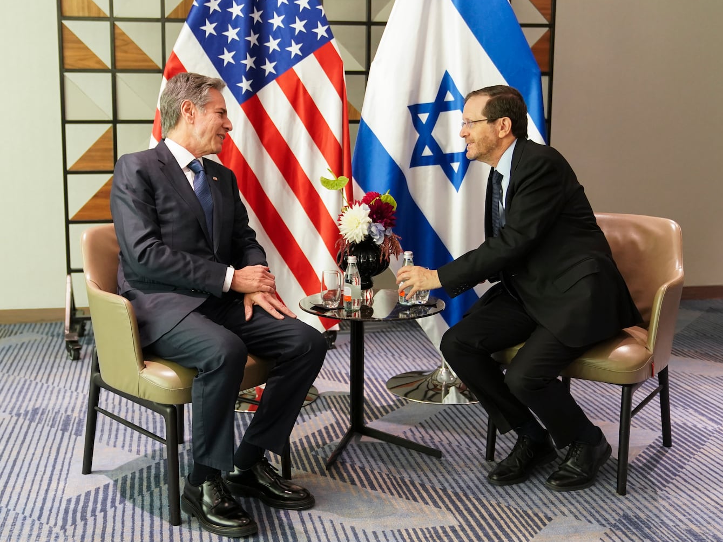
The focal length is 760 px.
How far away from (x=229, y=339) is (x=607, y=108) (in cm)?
430

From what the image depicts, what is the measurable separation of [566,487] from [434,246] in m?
1.43

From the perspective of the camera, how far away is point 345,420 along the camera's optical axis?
11.7ft

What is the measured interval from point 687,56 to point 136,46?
162 inches

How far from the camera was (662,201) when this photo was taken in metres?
6.10

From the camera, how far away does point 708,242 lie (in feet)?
20.5

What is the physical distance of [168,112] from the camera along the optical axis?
2918 millimetres

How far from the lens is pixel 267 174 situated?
3.89 metres

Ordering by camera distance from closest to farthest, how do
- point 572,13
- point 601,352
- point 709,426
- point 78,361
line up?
1. point 601,352
2. point 709,426
3. point 78,361
4. point 572,13

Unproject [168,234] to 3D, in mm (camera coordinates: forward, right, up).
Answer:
(2770, -713, 134)

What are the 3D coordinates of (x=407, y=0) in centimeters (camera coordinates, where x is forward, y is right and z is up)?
(378, 23, 136)

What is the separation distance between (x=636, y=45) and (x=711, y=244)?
68.9 inches

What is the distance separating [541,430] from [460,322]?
54 centimetres

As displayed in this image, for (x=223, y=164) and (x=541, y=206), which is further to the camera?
(x=223, y=164)

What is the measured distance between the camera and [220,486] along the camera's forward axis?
101 inches

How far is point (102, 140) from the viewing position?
4780 mm

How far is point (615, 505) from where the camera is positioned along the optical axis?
9.07 ft

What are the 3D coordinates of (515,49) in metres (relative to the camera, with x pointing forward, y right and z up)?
(3.77, 0.77, 1.11)

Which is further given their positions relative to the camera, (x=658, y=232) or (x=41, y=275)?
(x=41, y=275)

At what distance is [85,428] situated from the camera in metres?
3.17

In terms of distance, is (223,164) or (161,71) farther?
(161,71)

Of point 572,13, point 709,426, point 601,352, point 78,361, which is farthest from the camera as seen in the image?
point 572,13

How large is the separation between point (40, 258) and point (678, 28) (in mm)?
5008
